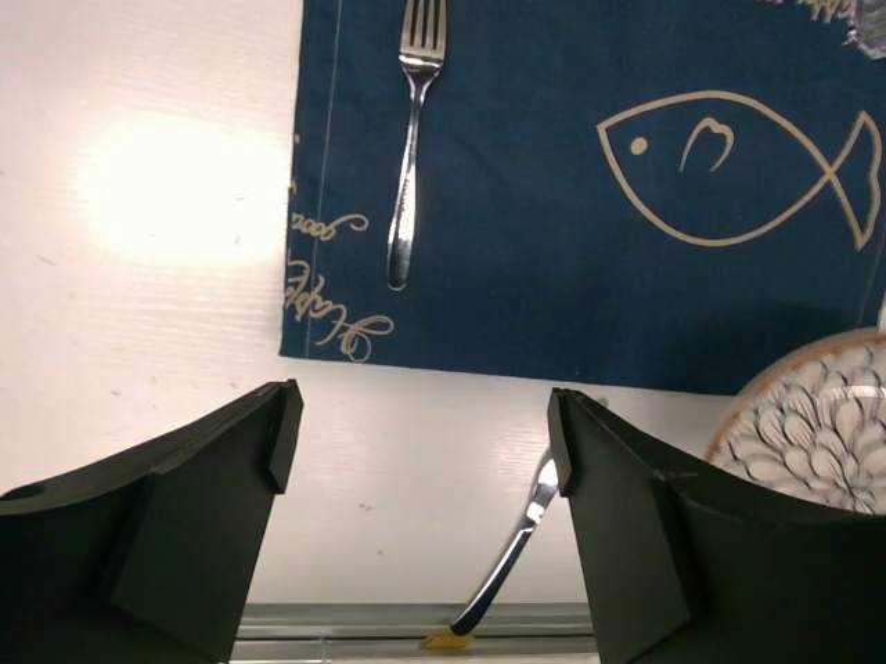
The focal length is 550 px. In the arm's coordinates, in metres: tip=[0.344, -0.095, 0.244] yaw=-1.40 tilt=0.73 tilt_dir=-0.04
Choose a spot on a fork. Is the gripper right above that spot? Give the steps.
Fork: at (422, 40)
Going straight down, the gripper lands at: (375, 305)
Offset right in the picture ≈ 0.032 m
Offset up in the picture ≈ 0.169 m
Picture right, in the arm's axes = (cos(yaw), sin(yaw)) = (cos(-1.40), sin(-1.40)) = (0.170, -0.985)
Picture up, in the arm's axes = (-sin(yaw), cos(yaw)) = (0.985, 0.170)
Move = offset right × picture right + offset up × picture up = 0.032 × (0.170, -0.985) + 0.169 × (0.985, 0.170) = (0.172, -0.003) m
New position = tip + move = (0.344, -0.095) + (0.172, -0.003) = (0.516, -0.098) m
Length of the move = √(0.172² + (-0.003)²) = 0.172 m
Lined up (within 0.02 m)? 0.172 ≥ 0.02, so no
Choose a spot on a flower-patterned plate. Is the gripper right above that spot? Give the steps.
Flower-patterned plate: at (800, 435)
Going straight down, the gripper lands at: (375, 305)
Offset right in the picture ≈ 0.249 m
Offset up in the picture ≈ -0.070 m
Picture right, in the arm's axes = (cos(yaw), sin(yaw)) = (cos(-1.40), sin(-1.40)) = (0.170, -0.985)
Picture up, in the arm's axes = (-sin(yaw), cos(yaw)) = (0.985, 0.170)
Move = offset right × picture right + offset up × picture up = 0.249 × (0.170, -0.985) + (-0.070) × (0.985, 0.170) = (-0.027, -0.257) m
New position = tip + move = (0.344, -0.095) + (-0.027, -0.257) = (0.317, -0.352) m
Length of the move = √((-0.027)² + (-0.257)²) = 0.258 m
Lined up (within 0.02 m)? 0.258 ≥ 0.02, so no
